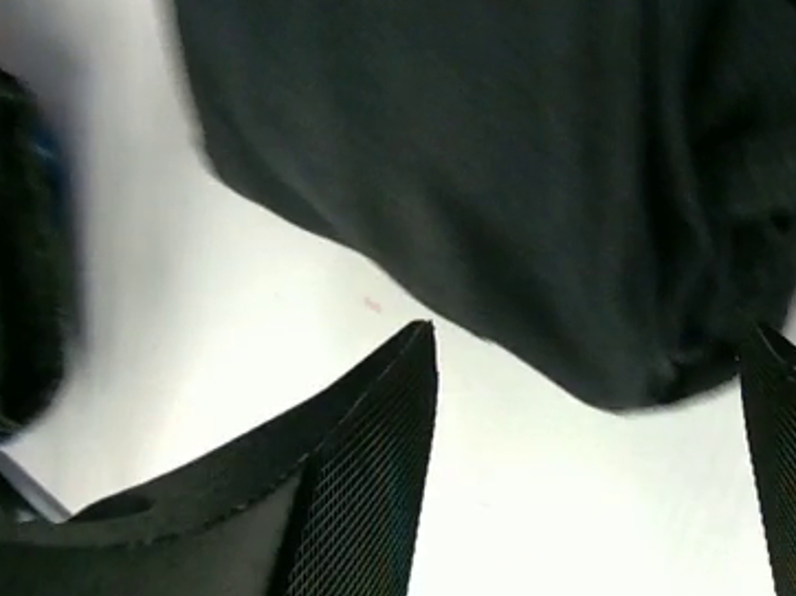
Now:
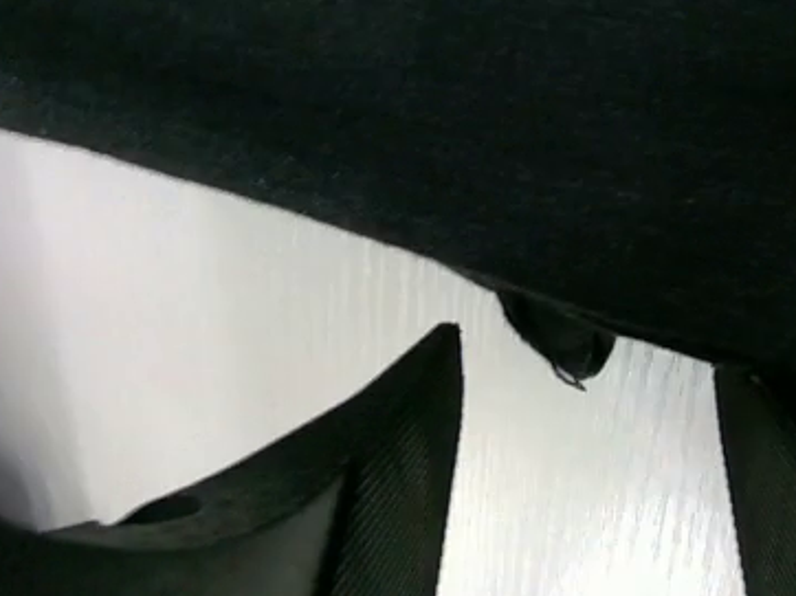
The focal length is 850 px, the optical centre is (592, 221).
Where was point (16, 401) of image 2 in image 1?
out of view
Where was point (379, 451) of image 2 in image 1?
on the gripper
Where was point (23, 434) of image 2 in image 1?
out of view
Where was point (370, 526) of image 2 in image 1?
on the gripper
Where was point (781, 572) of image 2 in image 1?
on the gripper
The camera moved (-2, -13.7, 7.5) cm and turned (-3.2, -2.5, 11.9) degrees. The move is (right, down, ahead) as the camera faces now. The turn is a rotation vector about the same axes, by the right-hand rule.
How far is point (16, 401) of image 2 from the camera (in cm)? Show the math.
In image 1: out of view, so can't triangulate
Depth by eye ≈ 26.8 cm
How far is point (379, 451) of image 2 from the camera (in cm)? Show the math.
In image 1: it moves with the camera, so can't triangulate
Depth by eye ≈ 8.9 cm
